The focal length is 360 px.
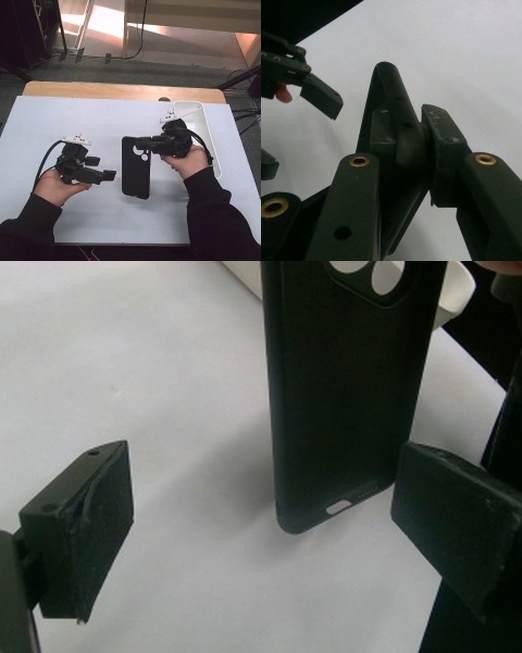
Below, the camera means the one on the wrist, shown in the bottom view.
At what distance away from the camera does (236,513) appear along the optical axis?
21.1 centimetres

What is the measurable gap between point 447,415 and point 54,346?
14.06 inches

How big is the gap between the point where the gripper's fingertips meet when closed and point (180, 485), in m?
0.10

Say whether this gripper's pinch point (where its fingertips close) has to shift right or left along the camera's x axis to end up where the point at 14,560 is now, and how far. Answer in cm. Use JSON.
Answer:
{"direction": "left", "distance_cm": 4.3}

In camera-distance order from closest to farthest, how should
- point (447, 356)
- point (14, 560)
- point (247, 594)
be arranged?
point (14, 560), point (247, 594), point (447, 356)

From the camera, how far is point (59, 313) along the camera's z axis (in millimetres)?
209

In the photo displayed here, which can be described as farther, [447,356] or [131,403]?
[447,356]

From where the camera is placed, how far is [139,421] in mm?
204

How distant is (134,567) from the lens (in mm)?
170

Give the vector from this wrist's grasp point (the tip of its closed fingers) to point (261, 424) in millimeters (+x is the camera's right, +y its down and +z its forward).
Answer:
(1, -24, 138)

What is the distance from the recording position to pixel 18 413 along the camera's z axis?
0.564 feet

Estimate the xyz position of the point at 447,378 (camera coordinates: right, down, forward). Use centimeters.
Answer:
(20.3, -8.7, 40.8)

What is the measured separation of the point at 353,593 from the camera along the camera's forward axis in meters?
0.23

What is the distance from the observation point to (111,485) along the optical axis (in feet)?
0.28

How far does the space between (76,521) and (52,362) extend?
0.543ft

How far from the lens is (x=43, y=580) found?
2.55 inches

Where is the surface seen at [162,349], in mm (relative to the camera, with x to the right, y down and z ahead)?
(-68, -73, 236)

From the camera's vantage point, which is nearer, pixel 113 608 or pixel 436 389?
pixel 113 608

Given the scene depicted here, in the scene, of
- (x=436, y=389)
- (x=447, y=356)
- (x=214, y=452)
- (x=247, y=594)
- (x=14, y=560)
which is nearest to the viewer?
(x=14, y=560)

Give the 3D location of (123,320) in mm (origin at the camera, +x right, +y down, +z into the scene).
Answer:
(-93, -92, 231)

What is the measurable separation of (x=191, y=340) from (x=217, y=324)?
32 mm

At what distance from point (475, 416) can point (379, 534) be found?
22.2cm

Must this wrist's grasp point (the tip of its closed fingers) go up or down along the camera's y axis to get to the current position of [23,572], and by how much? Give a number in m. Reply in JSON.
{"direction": "down", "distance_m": 0.019}

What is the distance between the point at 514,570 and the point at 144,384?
20.1 centimetres

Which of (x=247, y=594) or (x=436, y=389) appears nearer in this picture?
(x=247, y=594)

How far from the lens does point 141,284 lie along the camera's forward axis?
25.2 cm

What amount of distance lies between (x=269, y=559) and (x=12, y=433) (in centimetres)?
15.5
